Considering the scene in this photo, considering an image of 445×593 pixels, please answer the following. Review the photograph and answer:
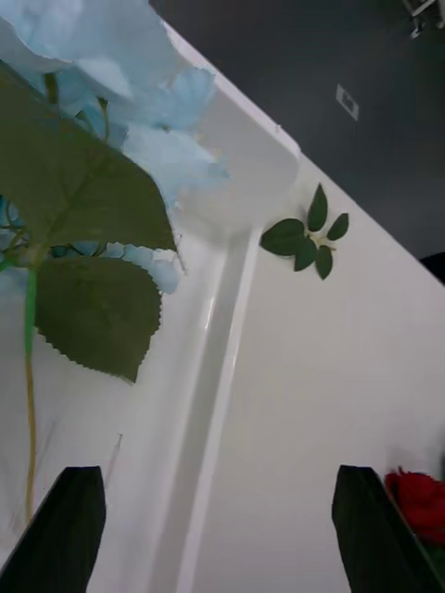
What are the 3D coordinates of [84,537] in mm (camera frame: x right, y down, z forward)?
(-37, 66, 98)

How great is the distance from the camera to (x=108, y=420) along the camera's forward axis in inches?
10.56

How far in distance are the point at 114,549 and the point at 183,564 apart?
0.160ft

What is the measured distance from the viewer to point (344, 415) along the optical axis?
0.448m

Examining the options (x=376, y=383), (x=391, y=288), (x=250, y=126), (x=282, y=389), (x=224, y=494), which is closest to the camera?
(x=250, y=126)

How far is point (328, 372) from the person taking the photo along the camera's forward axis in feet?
1.466

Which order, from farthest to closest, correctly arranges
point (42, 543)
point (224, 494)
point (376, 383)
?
point (376, 383), point (224, 494), point (42, 543)

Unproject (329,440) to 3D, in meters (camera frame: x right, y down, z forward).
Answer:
(0.127, 0.168, 0.422)

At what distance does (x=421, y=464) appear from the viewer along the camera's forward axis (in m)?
0.537

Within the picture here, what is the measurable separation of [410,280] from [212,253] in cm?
44.4

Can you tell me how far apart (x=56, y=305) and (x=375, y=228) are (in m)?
0.528

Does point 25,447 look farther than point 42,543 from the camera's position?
Yes

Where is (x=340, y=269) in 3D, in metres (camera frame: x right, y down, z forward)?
(0.170, -0.039, 0.514)

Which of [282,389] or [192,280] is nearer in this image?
[192,280]

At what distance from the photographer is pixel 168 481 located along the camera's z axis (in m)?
0.282

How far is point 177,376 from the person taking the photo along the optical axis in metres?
0.313

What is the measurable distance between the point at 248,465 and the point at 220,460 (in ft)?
0.116

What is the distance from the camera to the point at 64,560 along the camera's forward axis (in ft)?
0.282

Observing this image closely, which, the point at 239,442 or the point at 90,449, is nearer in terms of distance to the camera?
the point at 90,449

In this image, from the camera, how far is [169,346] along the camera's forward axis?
1.033 feet

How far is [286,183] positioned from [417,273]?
0.477 meters

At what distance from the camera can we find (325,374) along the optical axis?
1.455 feet

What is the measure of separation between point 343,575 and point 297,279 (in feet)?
1.092
